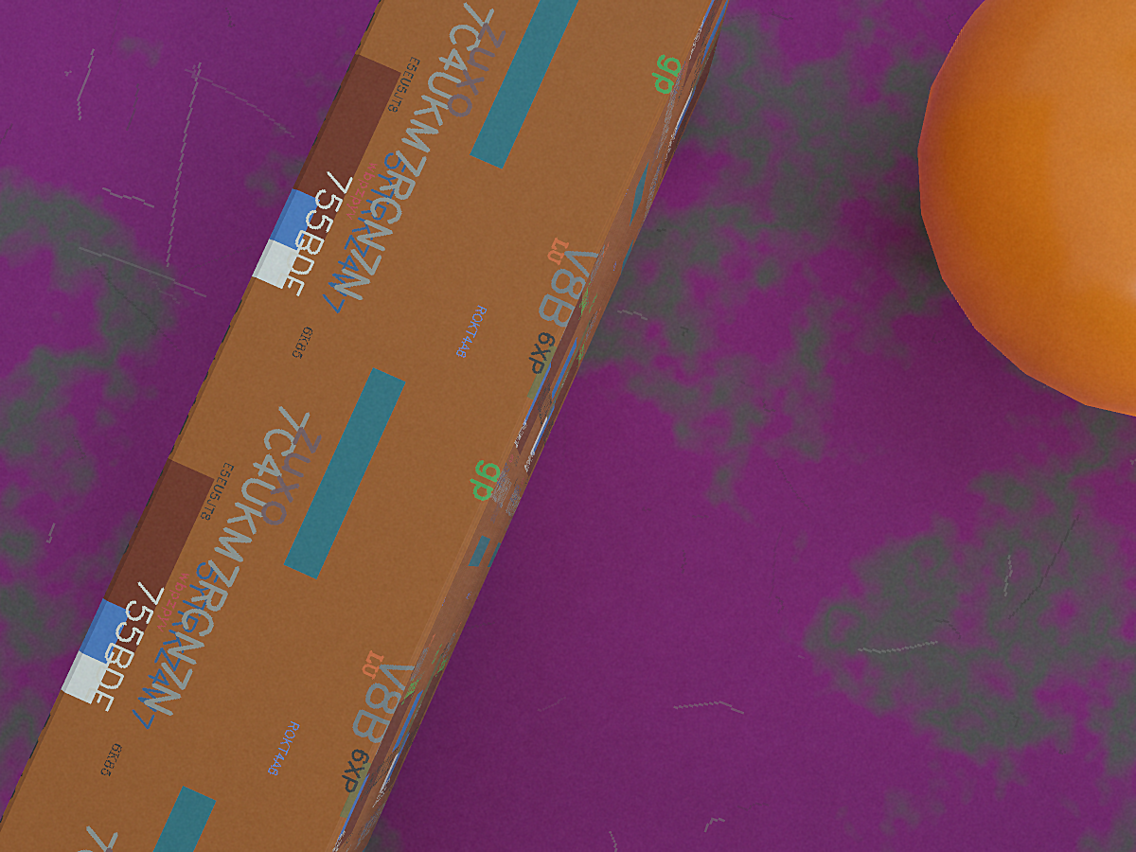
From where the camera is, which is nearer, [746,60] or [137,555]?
[137,555]

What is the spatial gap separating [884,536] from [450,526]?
11.3 cm

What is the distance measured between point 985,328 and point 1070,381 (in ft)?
0.05

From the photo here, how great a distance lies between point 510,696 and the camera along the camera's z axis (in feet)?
0.99

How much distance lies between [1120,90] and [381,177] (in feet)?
0.34

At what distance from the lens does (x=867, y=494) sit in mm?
305

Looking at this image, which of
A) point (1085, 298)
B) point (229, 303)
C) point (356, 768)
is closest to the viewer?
point (356, 768)

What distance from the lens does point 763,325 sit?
0.31 m

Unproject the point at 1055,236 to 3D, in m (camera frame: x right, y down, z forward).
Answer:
(0.069, -0.027, 0.247)

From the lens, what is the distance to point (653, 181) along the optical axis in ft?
0.92

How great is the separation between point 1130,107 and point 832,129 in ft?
0.26

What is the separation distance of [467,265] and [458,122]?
0.02 m

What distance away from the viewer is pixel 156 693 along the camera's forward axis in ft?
0.70

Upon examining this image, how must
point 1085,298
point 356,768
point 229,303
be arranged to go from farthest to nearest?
point 229,303, point 1085,298, point 356,768

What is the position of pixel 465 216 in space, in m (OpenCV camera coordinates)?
(-0.013, -0.027, 0.220)

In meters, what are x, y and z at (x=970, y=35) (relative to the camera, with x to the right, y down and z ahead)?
(0.062, -0.060, 0.266)

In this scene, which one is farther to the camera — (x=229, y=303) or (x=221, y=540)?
(x=229, y=303)

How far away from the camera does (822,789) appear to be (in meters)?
0.30

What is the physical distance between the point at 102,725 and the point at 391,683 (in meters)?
0.04

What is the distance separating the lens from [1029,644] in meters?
0.30

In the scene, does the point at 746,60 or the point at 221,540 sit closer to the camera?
the point at 221,540

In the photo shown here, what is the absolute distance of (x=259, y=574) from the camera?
216mm

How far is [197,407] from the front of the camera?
0.715 feet
